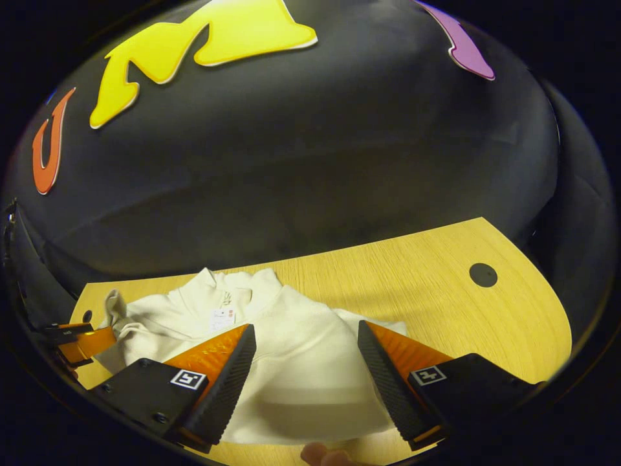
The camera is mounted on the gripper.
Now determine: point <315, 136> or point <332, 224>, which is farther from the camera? point <332, 224>
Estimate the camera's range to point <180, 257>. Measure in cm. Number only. 32.7
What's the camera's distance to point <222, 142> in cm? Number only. 22.4
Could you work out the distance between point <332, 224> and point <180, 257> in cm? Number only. 28.3
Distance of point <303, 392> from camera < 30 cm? Yes.
